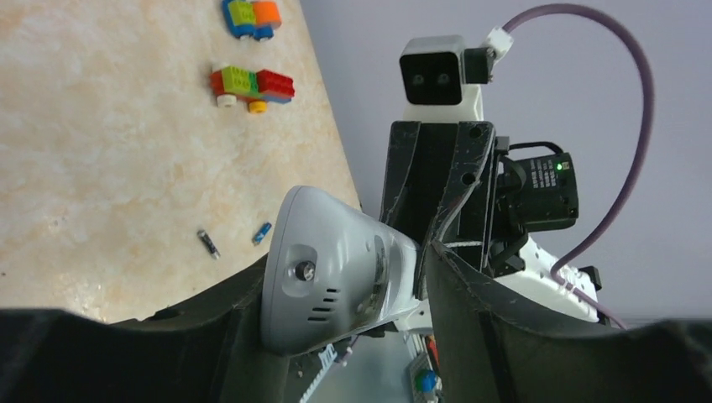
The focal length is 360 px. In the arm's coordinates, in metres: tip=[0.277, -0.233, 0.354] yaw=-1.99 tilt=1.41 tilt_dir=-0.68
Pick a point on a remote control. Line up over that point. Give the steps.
Remote control: pixel (327, 244)
Spot straight below the gripper: (23, 299)
Gap right in the picture ≈ -0.048 m, ignoring height (the point only appears right of the landing spot because of the viewpoint)
Gap up in the picture ≈ -0.013 m, ignoring height (the point only appears above the landing spot because of the viewpoint)
Picture right, in the arm's axes = (cos(yaw), sin(yaw)) = (cos(-1.99), sin(-1.99)) = (-0.407, -0.913)
Picture up, in the arm's axes = (-sin(yaw), cos(yaw)) = (0.913, -0.407)
Move = gap right × picture right + gap up × picture up = -0.048 × (-0.407, -0.913) + (-0.013) × (0.913, -0.407) = (0.008, 0.049) m
New position = tip + move = (0.277, -0.233) + (0.008, 0.049) = (0.285, -0.184) m
Length of the move = √(0.008² + 0.049²) = 0.050 m
Lined up to begin with (within 0.02 m)? 0.050 ≥ 0.02, so no
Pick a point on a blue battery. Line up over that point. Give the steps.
Blue battery: pixel (262, 233)
Spot straight below the gripper: (23, 299)
Gap right in the picture ≈ 0.262 m
Gap up in the picture ≈ 0.131 m
Picture right, in the arm's axes = (cos(yaw), sin(yaw)) = (cos(-1.99), sin(-1.99)) = (-0.407, -0.913)
Picture up, in the arm's axes = (-sin(yaw), cos(yaw)) = (0.913, -0.407)
Move = gap right × picture right + gap up × picture up = 0.262 × (-0.407, -0.913) + 0.131 × (0.913, -0.407) = (0.013, -0.293) m
New position = tip + move = (0.277, -0.233) + (0.013, -0.293) = (0.290, -0.526) m
Length of the move = √(0.013² + (-0.293)²) = 0.293 m
Lined up to begin with (within 0.02 m)? 0.293 ≥ 0.02, so no
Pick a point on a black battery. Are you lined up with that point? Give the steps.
Black battery: pixel (208, 244)
Spot straight below the gripper: (23, 299)
Gap right in the picture ≈ 0.172 m
Gap up in the picture ≈ 0.092 m
Picture right, in the arm's axes = (cos(yaw), sin(yaw)) = (cos(-1.99), sin(-1.99)) = (-0.407, -0.913)
Picture up, in the arm's axes = (-sin(yaw), cos(yaw)) = (0.913, -0.407)
Move = gap right × picture right + gap up × picture up = 0.172 × (-0.407, -0.913) + 0.092 × (0.913, -0.407) = (0.014, -0.194) m
New position = tip + move = (0.277, -0.233) + (0.014, -0.194) = (0.291, -0.427) m
Length of the move = √(0.014² + (-0.194)²) = 0.195 m
Lined up (within 0.02 m)? 0.195 ≥ 0.02, so no
